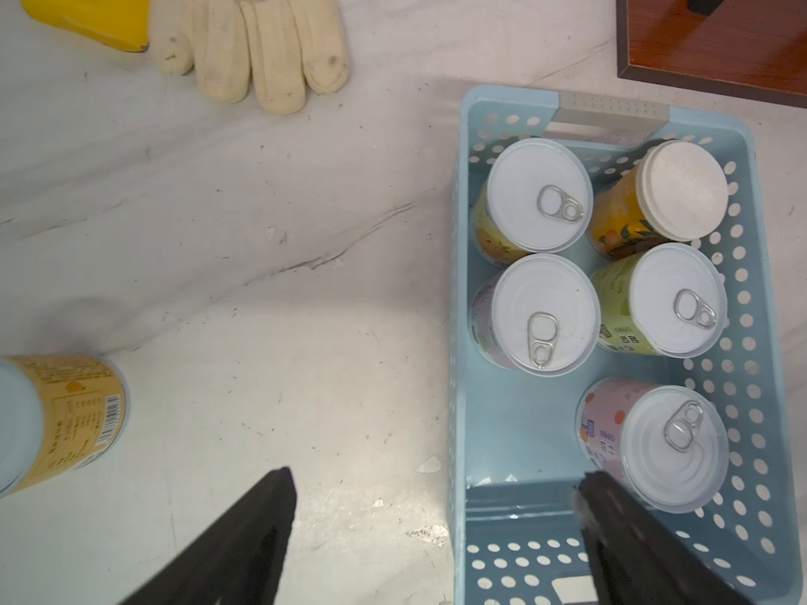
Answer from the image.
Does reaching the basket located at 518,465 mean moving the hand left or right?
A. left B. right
B
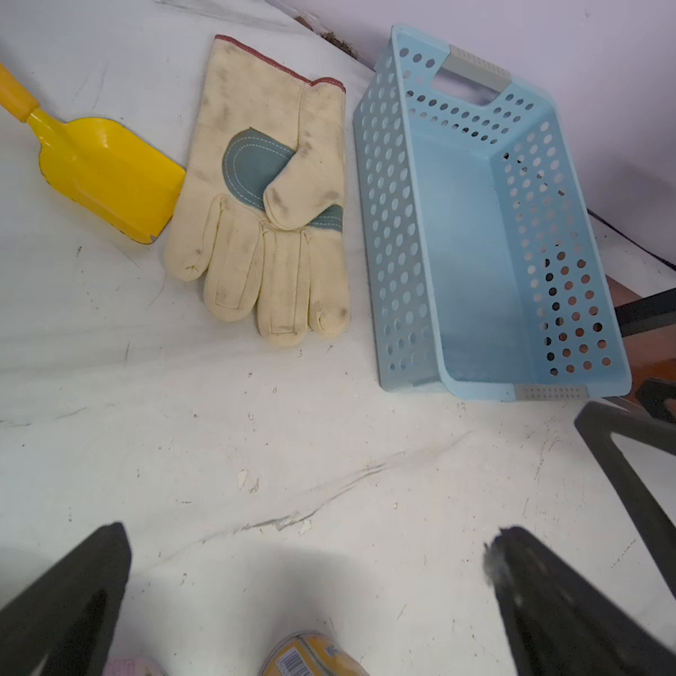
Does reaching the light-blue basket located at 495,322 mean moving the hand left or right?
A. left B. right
B
